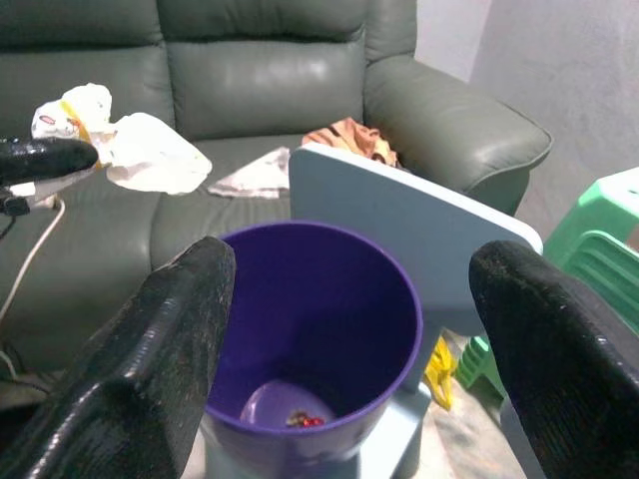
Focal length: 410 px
Of the point at (88, 235) and the point at (287, 201), the one farther from the camera is the point at (287, 201).
Looking at the point at (363, 90) and the point at (510, 203), the camera sits closer to the point at (510, 203).
The picture puts the point at (465, 370) at a depth of 39.5 inches.
The distance from the camera to the point at (157, 43) is 41.7 inches.
Straight-line distance, the point at (88, 235) to the point at (500, 365): 32.9 inches.
